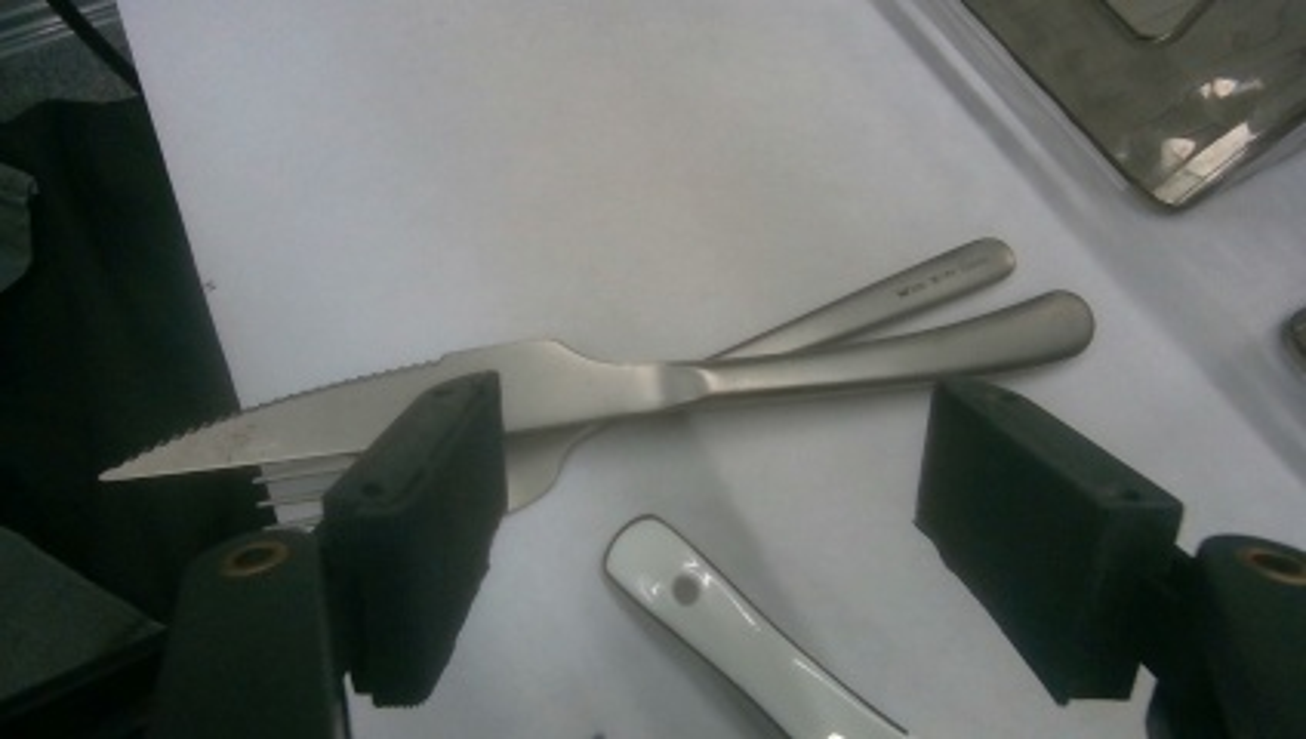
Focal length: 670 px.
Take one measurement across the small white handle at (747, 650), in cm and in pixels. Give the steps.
True size ≈ 1.2 cm
Endpoints: (727, 673), (768, 627)
Size in the image = sqrt((768 - 727)^2 + (673 - 627)^2) = 62 px
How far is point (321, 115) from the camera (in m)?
0.196
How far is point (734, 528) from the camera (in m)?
0.156
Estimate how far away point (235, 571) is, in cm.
6.2
